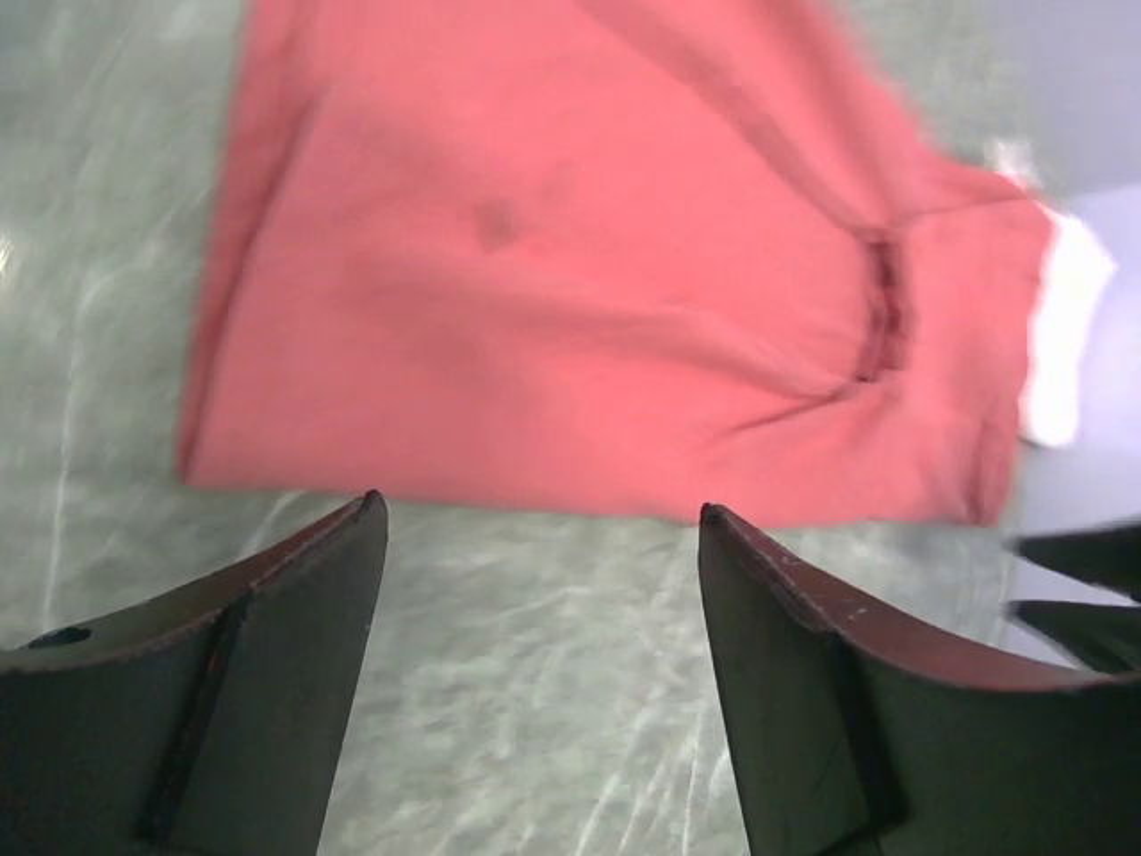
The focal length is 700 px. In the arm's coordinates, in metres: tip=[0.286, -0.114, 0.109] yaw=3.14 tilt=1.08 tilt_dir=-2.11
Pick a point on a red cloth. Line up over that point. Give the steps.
Red cloth: at (596, 257)
Going straight down, the gripper lands at: (346, 482)
Offset right in the picture ~ 0.109 m
Offset up in the picture ~ 0.086 m
Picture right, in the arm's axes = (cos(yaw), sin(yaw)) = (cos(3.14), sin(3.14)) = (-1.000, 0.002)
Picture up, in the arm's axes = (-sin(yaw), cos(yaw)) = (-0.002, -1.000)
Move = offset right * picture right + offset up * picture up = 0.109 * (-1.000, 0.002) + 0.086 * (-0.002, -1.000) = (-0.109, -0.086) m
Goal = tip + move = (0.286, -0.114) + (-0.109, -0.086) = (0.177, -0.200) m
Length of the move = sqrt((-0.109)**2 + (-0.086)**2) = 0.139 m
Lined up before moving (within 0.02 m)? 0.139 >= 0.02, so no
